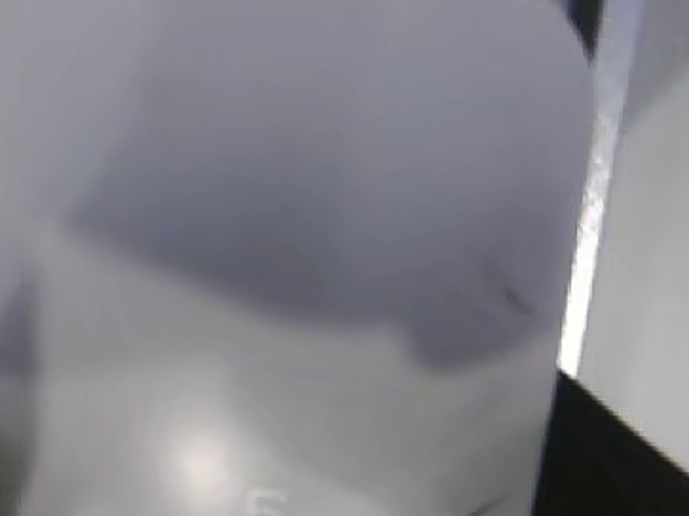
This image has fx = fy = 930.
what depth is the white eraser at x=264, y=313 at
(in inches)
3.8 inches
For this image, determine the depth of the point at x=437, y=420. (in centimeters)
10.4 centimeters
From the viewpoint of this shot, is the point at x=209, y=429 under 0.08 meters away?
no
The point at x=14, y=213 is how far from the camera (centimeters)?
9.0 centimeters
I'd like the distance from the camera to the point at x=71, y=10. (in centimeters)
8.4 centimeters
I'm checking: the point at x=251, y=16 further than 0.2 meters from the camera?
no
